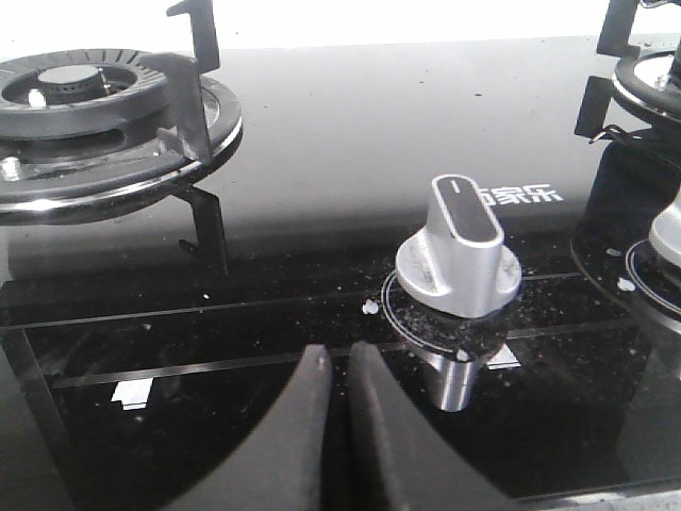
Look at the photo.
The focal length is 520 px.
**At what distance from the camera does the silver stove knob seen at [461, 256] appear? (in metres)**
It's about 0.159 metres away.

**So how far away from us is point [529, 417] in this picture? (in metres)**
That's 0.156 metres.

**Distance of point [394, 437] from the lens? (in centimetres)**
7.8 centimetres.

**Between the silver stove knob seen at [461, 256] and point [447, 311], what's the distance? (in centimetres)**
Best guess: 2.2 centimetres.

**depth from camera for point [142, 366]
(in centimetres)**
About 17.8 centimetres from the camera.

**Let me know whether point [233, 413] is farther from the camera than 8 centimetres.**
Yes

